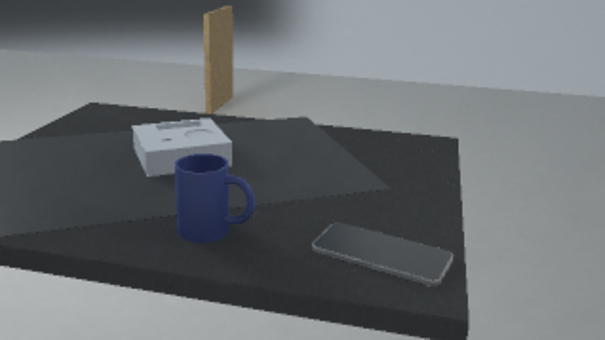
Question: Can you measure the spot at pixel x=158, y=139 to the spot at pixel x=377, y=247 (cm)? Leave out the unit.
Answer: 41.3

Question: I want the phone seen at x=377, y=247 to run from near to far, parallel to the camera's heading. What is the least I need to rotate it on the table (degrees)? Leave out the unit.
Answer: 64

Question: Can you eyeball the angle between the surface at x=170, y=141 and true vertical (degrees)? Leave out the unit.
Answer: 88

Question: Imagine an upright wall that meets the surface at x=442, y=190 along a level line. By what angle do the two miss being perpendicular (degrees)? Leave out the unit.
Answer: 0

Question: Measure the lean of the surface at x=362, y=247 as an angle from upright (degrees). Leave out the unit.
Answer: 90

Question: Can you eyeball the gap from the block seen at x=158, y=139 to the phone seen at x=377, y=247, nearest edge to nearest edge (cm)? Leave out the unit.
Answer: 25.0

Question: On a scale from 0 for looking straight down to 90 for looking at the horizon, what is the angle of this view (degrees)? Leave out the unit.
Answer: 67

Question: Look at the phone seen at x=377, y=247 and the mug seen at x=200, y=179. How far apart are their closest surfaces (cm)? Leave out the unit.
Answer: 8.1

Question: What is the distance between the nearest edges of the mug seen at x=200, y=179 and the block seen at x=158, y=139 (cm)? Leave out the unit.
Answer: 16.0

